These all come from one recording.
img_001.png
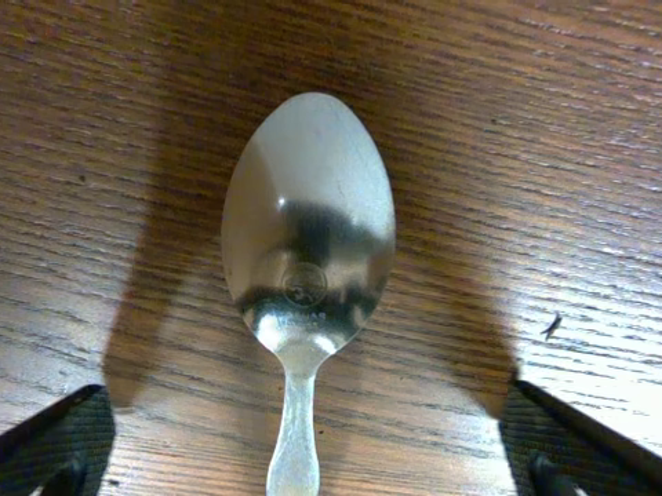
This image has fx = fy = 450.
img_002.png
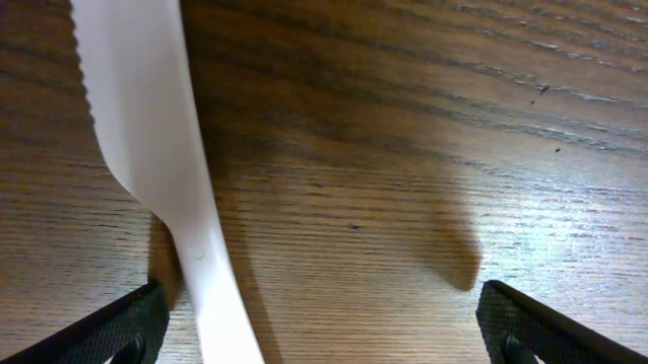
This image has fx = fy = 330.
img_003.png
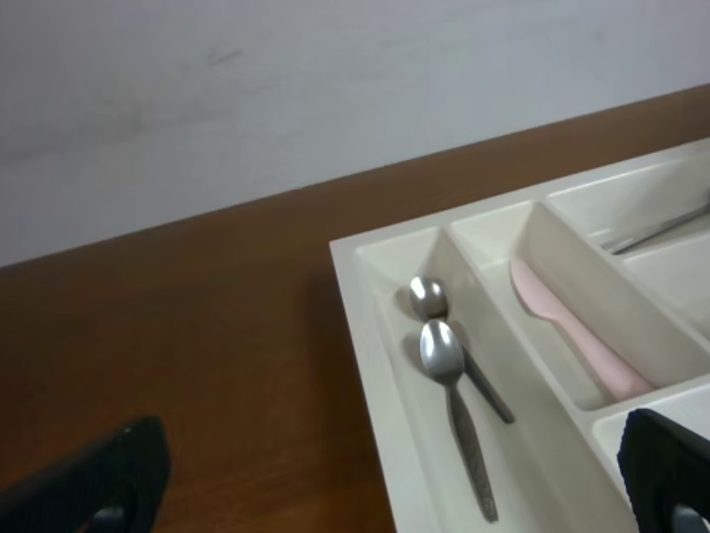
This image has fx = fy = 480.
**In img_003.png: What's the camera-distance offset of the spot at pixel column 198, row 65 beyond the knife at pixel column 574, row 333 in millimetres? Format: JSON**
{"result_mm": 224}

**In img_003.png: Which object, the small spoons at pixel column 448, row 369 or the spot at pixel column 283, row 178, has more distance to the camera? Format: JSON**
{"result": "spot at pixel column 283, row 178"}

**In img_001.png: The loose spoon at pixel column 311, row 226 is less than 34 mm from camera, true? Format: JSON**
{"result": false}

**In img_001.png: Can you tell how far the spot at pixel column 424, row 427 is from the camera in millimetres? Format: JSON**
{"result_mm": 101}

